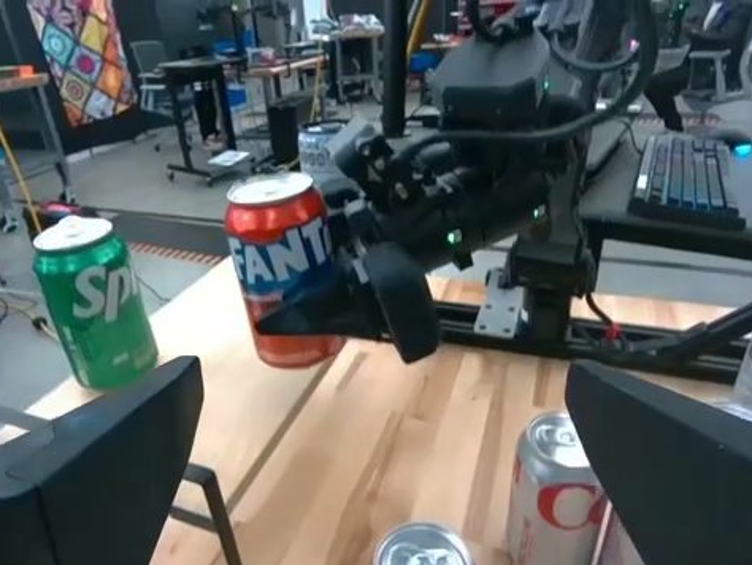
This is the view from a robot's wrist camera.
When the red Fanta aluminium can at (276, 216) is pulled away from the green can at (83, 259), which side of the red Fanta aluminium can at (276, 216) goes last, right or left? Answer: left
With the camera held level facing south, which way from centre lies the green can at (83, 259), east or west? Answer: east
